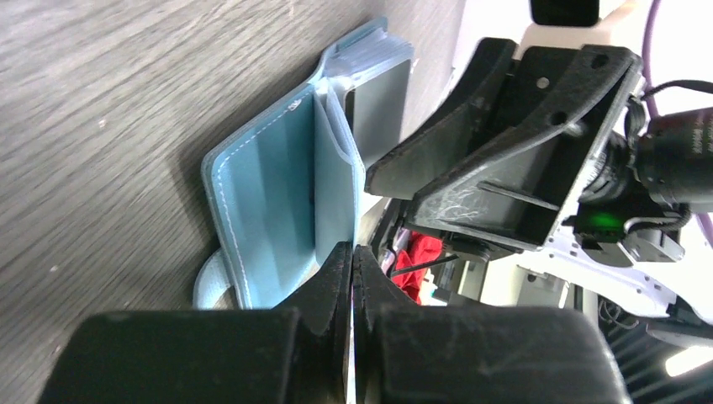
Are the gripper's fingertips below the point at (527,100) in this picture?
Yes.
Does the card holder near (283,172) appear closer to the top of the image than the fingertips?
Yes.
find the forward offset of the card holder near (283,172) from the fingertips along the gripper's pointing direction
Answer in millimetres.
The card holder near (283,172): 19mm.
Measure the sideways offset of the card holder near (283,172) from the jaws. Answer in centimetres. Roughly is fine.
Around 3cm to the left.
